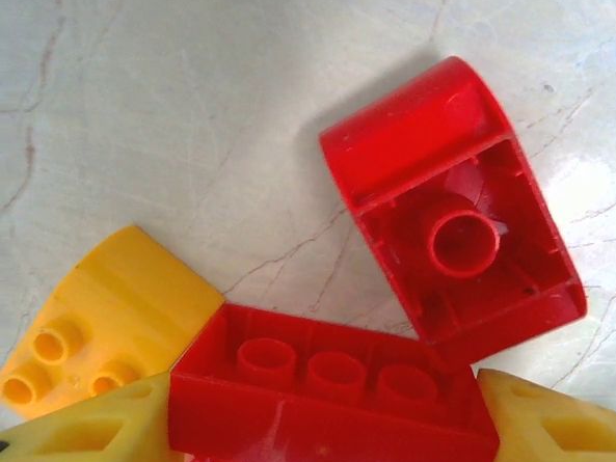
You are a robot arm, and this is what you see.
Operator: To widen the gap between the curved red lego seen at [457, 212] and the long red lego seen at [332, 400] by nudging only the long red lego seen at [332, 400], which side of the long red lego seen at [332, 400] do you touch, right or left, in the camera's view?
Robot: right
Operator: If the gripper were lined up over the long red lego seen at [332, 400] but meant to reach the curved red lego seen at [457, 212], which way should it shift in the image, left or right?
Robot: right
